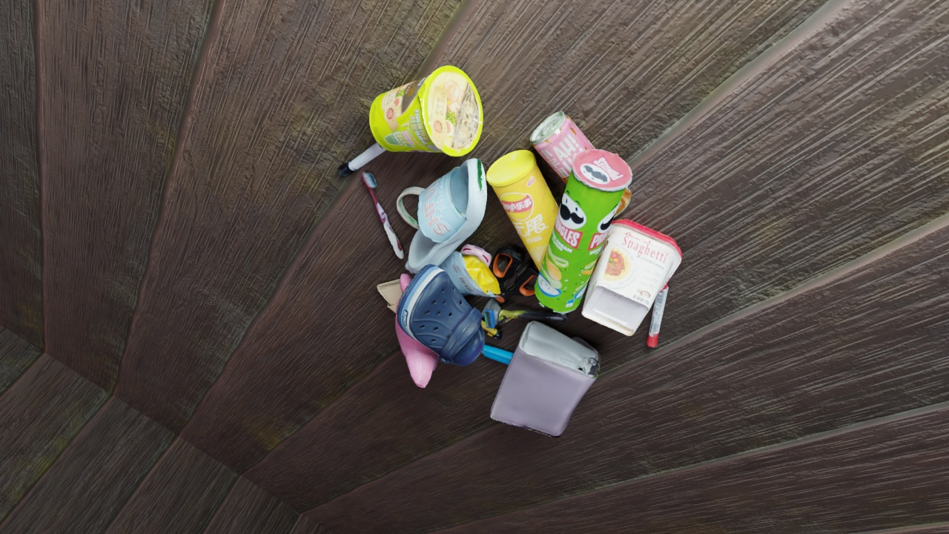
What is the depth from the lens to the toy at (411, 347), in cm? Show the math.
Edges: (399, 279), (432, 374)
Real size across the view ≈ 17.2 cm
Size in the image = √((432 - 399)² + (374 - 279)²) = 101 px
Focal length ≈ 680 px
Distance from the camera = focal length · real size / size in the image = 680 · 17.2 / 101 = 115.8 cm
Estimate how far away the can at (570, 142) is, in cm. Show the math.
Edges: (542, 121), (621, 213)
Real size across the view ≈ 15.5 cm
Size in the image = √((621 - 542)² + (213 - 121)²) = 121 px
Distance from the camera = focal length · real size / size in the image = 680 · 15.5 / 121 = 87.1 cm
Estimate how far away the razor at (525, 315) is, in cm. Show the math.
Edges: (482, 318), (566, 318)
Real size across the view ≈ 14.4 cm
Size in the image = 566 - 482 = 84 px
Distance from the camera = focal length · real size / size in the image = 680 · 14.4 / 84 = 116.6 cm
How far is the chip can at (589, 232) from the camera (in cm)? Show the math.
Edges: (607, 150), (556, 312)
Real size across the view ≈ 21.6 cm
Size in the image = √((607 - 556)² + (312 - 150)²) = 170 px
Distance from the camera = focal length · real size / size in the image = 680 · 21.6 / 170 = 86.4 cm
